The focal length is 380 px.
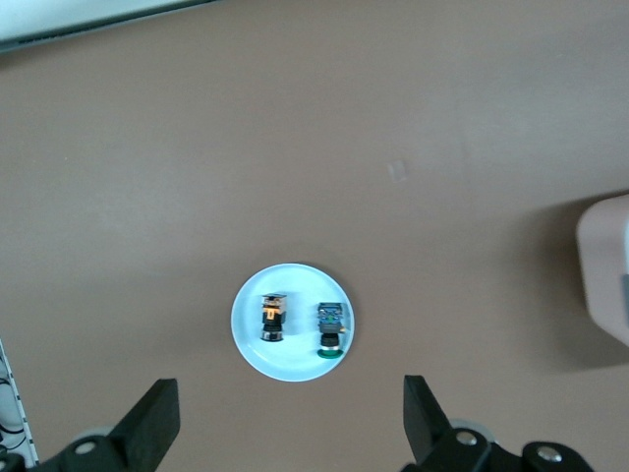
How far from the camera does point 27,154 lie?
23.16 inches

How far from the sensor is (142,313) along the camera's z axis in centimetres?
60.8

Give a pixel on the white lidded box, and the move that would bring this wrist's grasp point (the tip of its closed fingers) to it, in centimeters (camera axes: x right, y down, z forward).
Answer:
(605,277), offset (36.5, -1.6, 30.0)

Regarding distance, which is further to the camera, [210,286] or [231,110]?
[210,286]

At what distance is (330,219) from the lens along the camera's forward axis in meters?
0.567

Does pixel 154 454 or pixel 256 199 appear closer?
pixel 154 454

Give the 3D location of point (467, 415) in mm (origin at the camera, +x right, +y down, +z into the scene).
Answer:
(233, 273, 590)

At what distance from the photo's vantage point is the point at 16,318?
62.5cm

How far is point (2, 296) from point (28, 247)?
0.319 feet

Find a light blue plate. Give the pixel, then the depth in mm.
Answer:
(295, 366), 593 mm

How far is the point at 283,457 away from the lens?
2.038 feet

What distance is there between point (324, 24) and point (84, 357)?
2.111 feet

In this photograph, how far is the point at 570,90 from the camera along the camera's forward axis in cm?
52.1

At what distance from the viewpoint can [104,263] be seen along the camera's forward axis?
0.602m

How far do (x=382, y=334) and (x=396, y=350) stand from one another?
3.3 centimetres

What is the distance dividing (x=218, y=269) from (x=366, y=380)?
0.287m

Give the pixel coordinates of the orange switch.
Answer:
[274,317]

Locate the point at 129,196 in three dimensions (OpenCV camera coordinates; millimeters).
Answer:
(-291, -68, 585)

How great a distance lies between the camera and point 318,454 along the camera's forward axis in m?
0.616
